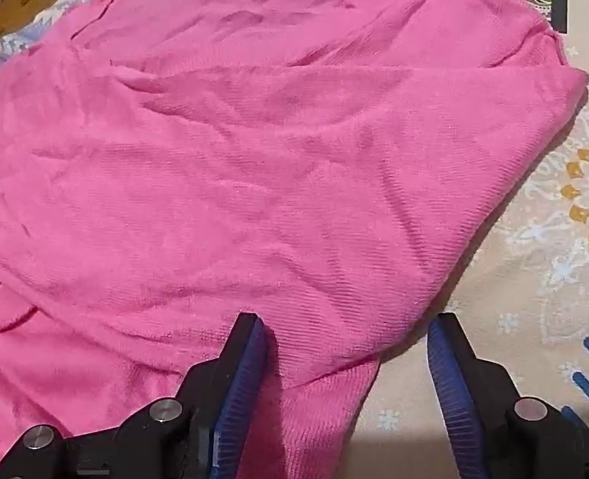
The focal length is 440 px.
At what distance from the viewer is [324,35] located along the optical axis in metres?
0.160

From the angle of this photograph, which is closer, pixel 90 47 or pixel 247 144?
pixel 247 144

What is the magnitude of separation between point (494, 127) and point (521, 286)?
1.87 inches

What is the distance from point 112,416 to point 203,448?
6.2cm

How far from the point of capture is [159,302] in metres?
0.126

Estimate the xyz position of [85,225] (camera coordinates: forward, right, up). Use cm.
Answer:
(13.8, -7.2, 0.4)

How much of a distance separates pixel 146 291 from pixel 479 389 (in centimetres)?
9.5

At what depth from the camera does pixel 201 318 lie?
0.400 ft

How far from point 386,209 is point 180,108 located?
0.081 m

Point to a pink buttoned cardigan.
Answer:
(228, 176)

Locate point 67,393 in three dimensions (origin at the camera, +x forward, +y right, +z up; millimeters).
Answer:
(121, -73, -49)

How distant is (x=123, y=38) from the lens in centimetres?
18.5

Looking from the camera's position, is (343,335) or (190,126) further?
(190,126)

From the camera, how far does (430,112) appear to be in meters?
0.125

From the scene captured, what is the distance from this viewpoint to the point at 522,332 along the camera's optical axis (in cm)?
10.3

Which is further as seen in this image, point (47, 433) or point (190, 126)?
point (190, 126)

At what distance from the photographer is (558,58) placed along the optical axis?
0.129 meters

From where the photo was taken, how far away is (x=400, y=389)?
0.111m
